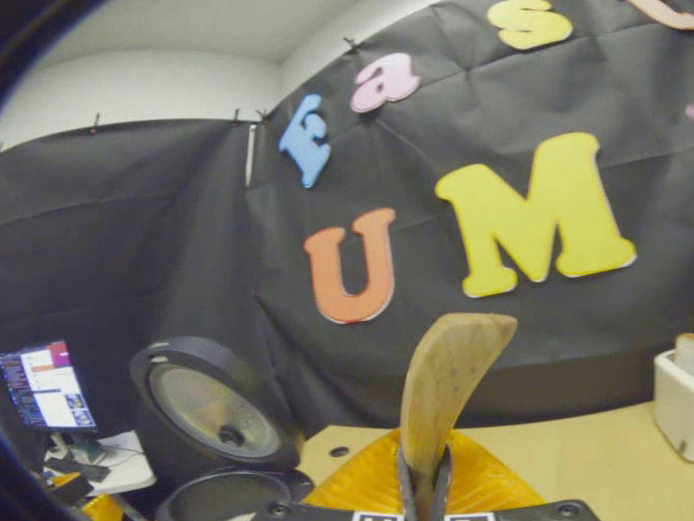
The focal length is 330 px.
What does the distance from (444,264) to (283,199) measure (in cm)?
68.7

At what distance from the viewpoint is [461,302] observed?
648 millimetres

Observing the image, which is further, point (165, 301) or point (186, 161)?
point (186, 161)

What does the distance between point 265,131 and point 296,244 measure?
665 millimetres

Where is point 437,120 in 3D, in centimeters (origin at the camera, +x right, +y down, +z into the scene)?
(19.3, -39.0, 70.2)

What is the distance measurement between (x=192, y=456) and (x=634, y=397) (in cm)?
126.2

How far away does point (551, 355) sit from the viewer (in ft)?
1.64

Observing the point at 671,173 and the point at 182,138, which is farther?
the point at 182,138

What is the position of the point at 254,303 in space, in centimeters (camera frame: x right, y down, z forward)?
(-36.1, 17.2, 122.0)

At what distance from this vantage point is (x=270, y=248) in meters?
1.17

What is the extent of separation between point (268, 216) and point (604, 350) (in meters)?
1.14

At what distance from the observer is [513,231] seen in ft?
1.87

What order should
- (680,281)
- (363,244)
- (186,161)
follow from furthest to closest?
(186,161) > (363,244) > (680,281)

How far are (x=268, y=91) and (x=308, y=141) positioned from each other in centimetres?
104.1

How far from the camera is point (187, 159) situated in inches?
48.76

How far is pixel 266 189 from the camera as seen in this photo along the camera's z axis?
48.89 inches

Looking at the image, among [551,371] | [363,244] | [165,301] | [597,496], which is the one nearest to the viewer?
[597,496]

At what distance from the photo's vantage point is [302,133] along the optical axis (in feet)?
3.61

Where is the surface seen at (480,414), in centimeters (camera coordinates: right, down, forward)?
(28.7, 38.7, 60.8)

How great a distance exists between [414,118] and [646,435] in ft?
3.10

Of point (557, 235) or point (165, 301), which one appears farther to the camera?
point (165, 301)

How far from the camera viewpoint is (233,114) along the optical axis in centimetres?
155.3

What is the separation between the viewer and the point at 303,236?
1.04m
